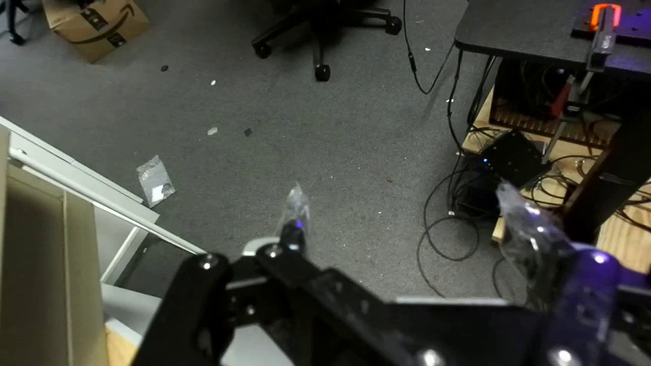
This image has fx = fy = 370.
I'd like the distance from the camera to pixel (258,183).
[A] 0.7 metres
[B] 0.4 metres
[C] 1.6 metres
[C]
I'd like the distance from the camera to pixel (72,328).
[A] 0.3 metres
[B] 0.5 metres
[A]
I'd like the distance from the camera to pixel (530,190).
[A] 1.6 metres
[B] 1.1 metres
[B]
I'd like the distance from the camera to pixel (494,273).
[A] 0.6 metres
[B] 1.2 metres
[B]
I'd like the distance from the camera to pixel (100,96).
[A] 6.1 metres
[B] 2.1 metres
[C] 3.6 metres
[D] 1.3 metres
[B]
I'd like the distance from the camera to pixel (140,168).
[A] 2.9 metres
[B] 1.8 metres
[B]
